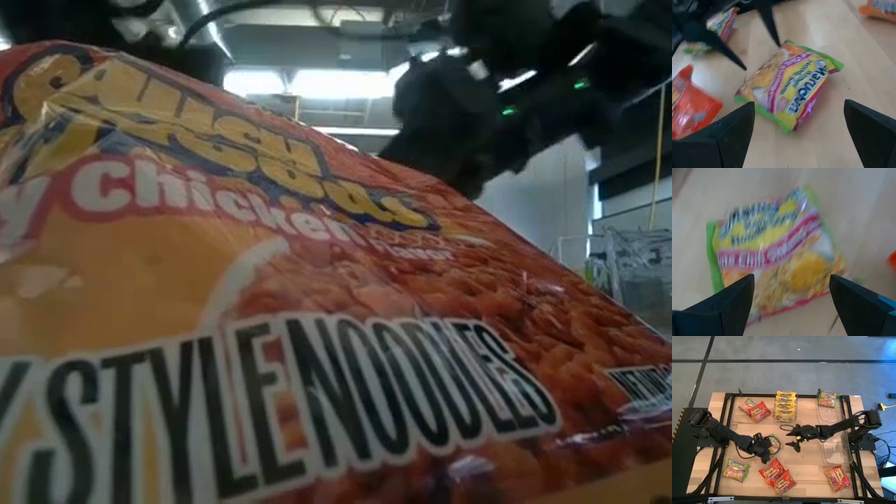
The TCP reaches the green packet located at column 776, row 261 after a tool-frame translation of 0.4 inches to the left, 0.0 inches up and 1.3 inches forward.
